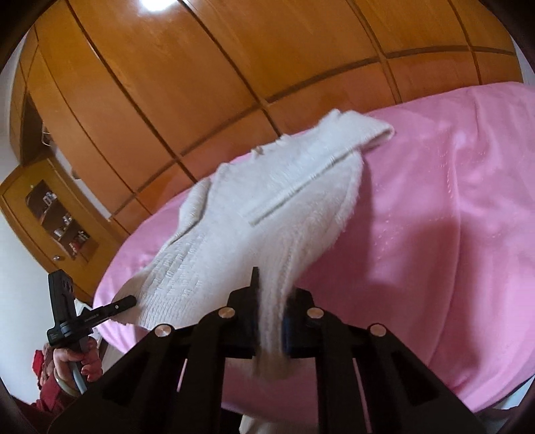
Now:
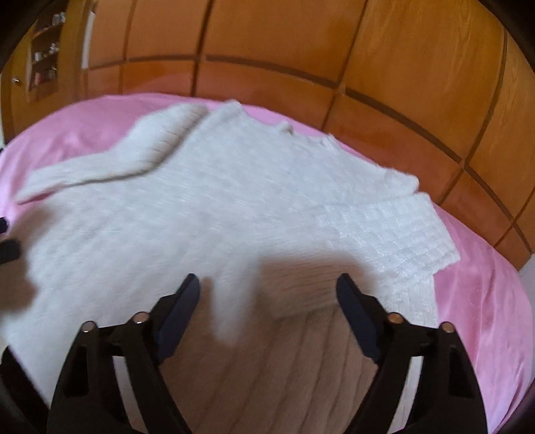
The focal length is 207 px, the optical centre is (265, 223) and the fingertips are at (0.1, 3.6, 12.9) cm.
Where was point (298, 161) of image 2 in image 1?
[265, 165]
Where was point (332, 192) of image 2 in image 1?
[282, 165]
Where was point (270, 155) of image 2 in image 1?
[250, 174]
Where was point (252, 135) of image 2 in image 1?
[240, 172]
